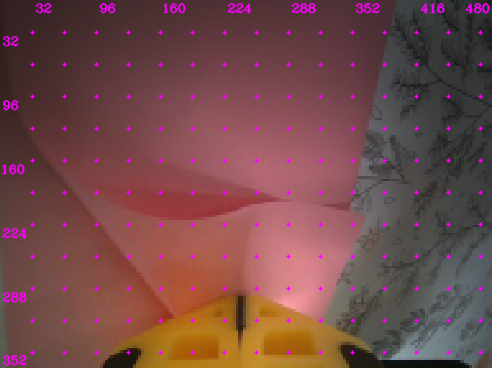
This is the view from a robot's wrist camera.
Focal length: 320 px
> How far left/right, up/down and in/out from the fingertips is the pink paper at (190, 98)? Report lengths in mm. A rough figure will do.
left 11, up 61, forward 3
